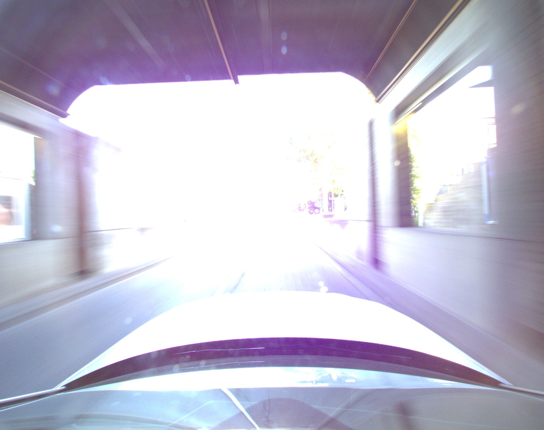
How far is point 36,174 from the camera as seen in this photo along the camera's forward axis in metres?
4.34

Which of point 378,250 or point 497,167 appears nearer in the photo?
point 497,167

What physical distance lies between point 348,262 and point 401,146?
3.30 metres

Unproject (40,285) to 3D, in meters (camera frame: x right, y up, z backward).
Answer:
(-4.79, -1.44, -4.15)

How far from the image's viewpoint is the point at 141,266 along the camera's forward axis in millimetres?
6566

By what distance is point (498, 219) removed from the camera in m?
2.15

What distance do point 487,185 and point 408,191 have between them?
6.79ft

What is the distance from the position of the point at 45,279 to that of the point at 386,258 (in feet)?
23.7

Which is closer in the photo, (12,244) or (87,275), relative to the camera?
(12,244)

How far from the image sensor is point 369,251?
5.31 meters

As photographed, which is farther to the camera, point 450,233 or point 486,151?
point 450,233

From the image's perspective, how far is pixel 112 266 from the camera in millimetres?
5889

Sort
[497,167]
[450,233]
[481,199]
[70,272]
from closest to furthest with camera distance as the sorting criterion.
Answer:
1. [497,167]
2. [481,199]
3. [450,233]
4. [70,272]

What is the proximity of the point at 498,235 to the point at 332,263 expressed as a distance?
15.2 feet

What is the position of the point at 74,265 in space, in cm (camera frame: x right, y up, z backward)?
(-489, -123, -494)

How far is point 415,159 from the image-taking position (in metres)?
4.23

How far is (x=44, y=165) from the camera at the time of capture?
4.32 m

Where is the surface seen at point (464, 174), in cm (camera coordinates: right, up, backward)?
(229, 47, -247)

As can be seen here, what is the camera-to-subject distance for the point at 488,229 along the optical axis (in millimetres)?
2236

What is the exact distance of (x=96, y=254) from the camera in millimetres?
5429

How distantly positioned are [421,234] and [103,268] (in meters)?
7.58

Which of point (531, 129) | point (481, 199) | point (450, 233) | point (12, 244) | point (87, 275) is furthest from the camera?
point (87, 275)

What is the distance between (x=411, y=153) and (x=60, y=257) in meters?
7.93
